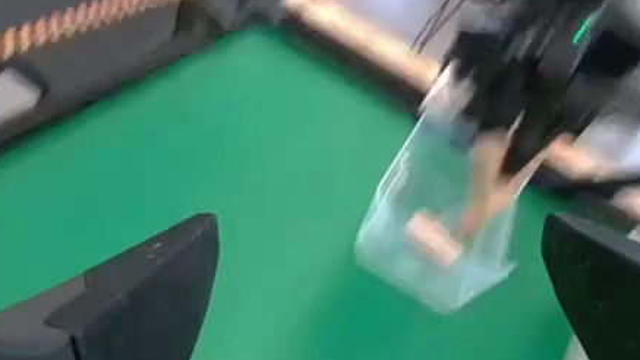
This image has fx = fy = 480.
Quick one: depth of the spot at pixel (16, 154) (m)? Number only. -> 0.427
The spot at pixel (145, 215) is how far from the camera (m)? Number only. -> 0.425
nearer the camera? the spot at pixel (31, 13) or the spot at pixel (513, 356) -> spot at pixel (513, 356)
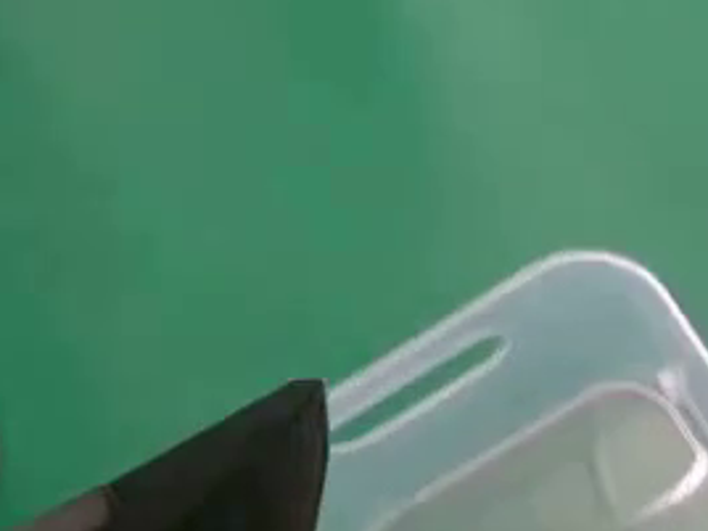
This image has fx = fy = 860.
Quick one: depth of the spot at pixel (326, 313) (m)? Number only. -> 0.323
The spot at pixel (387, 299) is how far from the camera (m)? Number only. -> 0.314
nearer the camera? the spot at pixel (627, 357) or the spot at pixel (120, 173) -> spot at pixel (627, 357)
